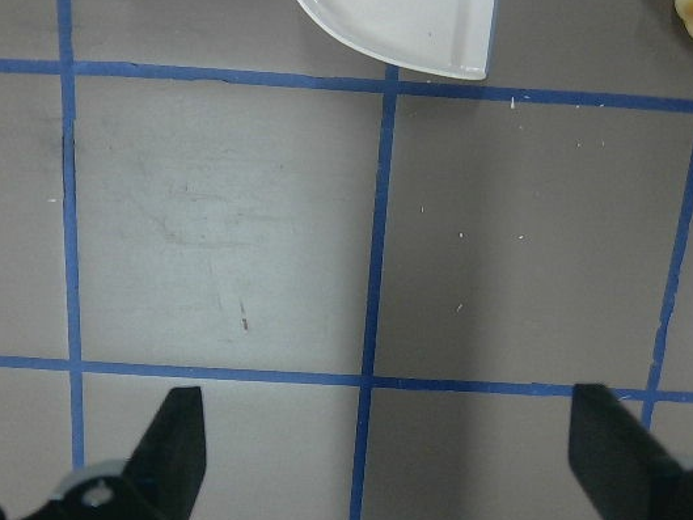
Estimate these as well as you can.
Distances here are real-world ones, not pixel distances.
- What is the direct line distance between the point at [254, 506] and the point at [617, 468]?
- It's about 47.6 cm.
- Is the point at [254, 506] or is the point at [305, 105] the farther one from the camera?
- The point at [254, 506] is more distant.
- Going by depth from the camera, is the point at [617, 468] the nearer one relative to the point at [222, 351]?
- Yes.
